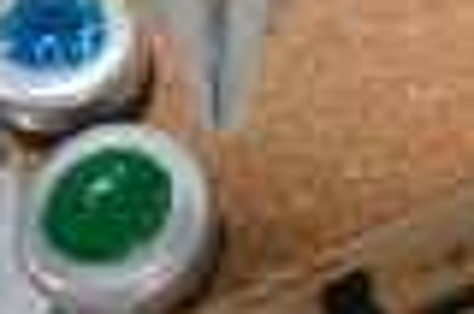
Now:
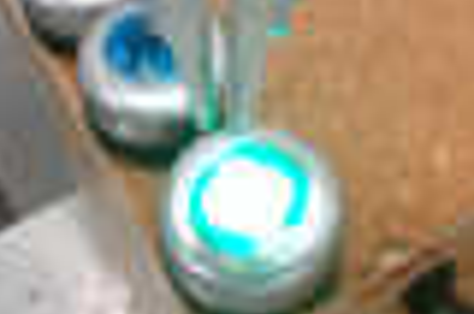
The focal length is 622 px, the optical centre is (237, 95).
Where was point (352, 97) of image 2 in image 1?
[273, 95]
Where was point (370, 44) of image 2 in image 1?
[306, 37]
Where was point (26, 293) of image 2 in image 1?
hidden
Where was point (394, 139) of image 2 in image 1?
[305, 144]
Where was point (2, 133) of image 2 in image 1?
hidden
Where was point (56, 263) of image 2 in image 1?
hidden
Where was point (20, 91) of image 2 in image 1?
hidden
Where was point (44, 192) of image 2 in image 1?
hidden
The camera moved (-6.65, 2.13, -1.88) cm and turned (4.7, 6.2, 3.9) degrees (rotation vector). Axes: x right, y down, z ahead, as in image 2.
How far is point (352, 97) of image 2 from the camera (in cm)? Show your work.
In image 1: (273, 95)
Lens distortion: small
With the camera's turn undone = (273, 95) rotated by (-4.7, -6.2, -3.9) degrees = (207, 146)
Parallax in x = 207 - 352 = -145 px
Pixels from centre = 207 - 237 = -30 px
Depth = (focal length · move right - pixels from centre · move ahead) / parallax = (622 · (-6.65) - (-30) · (-1.88)) / (-145) = (-4136.3 - 56.4) / (-145) = -4192.7 / (-145) = 28.9 cm
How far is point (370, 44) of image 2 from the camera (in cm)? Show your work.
In image 1: (306, 37)
Lens distortion: small
With the camera's turn undone = (306, 37) rotated by (-4.7, -6.2, -3.9) degrees = (236, 86)
Parallax in x = 236 - 370 = -134 px
Pixels from centre = 236 - 237 = -1 px
Depth = (focal length · move right - pixels from centre · move ahead) / parallax = (622 · (-6.65) - (-1) · (-1.88)) / (-134) = (-4136.3 - 1.88) / (-134) = -4138.18 / (-134) = 30.9 cm
